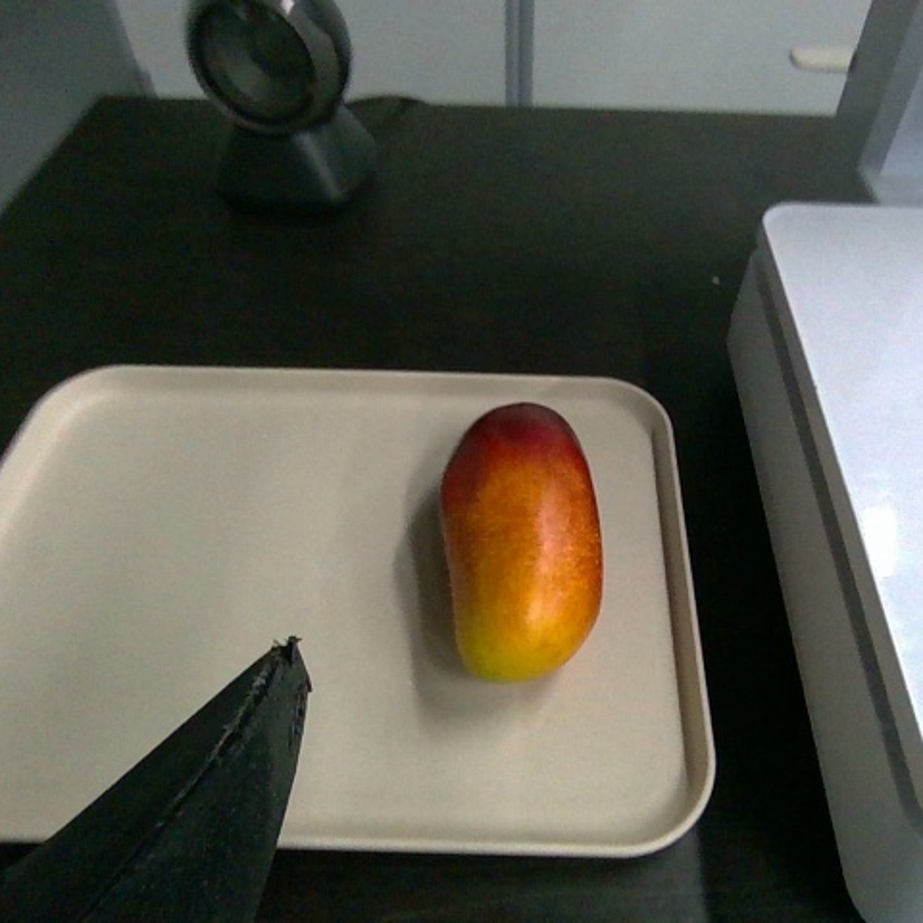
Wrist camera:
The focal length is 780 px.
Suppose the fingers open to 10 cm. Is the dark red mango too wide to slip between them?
No
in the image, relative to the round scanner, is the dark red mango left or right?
Right
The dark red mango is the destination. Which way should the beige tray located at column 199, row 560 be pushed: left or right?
Right
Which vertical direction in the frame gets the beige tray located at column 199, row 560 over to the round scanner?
Up
